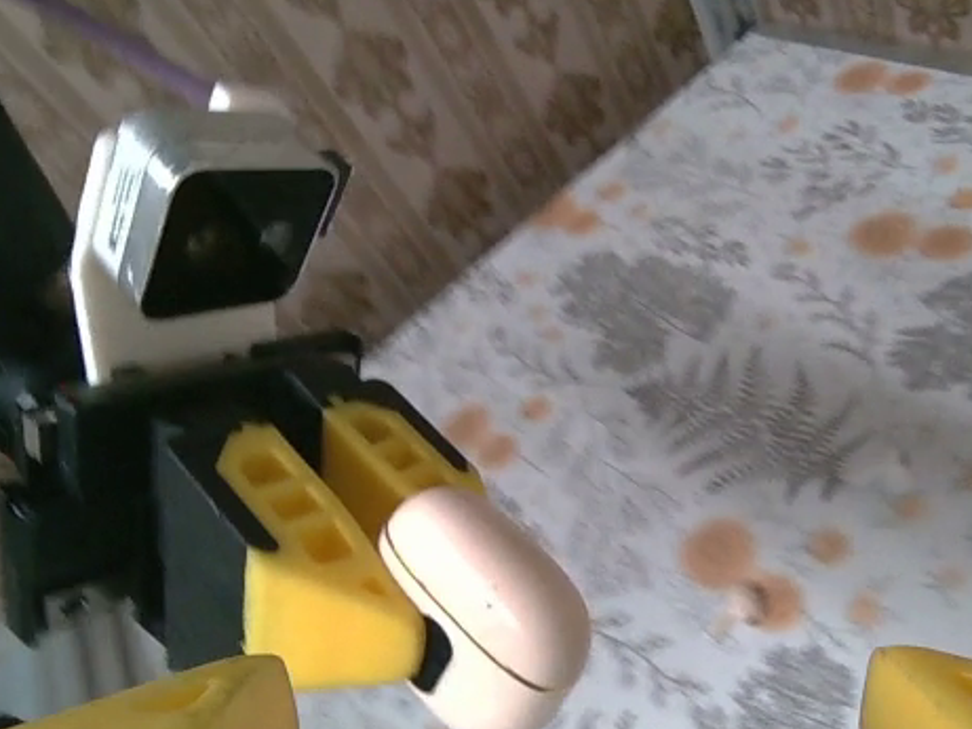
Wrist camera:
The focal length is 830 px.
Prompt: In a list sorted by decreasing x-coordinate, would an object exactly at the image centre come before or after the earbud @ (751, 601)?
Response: After

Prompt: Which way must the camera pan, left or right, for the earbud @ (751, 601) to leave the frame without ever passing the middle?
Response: Left

